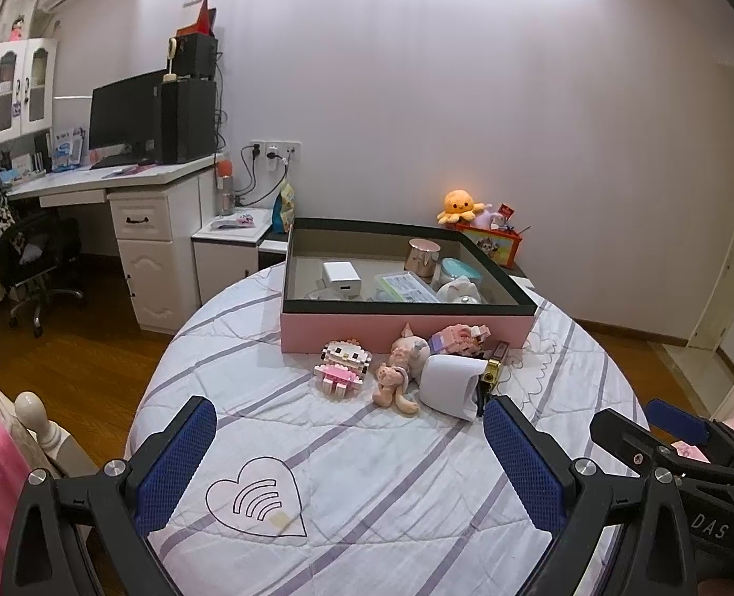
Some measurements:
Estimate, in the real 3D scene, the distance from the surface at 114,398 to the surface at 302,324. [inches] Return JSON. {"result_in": 45.1}
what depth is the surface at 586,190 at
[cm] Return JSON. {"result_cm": 138.8}
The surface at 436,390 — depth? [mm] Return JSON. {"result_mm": 259}
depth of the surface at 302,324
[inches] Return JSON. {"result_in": 11.4}
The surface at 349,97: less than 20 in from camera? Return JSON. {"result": false}
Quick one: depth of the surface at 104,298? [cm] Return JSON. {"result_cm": 138.5}
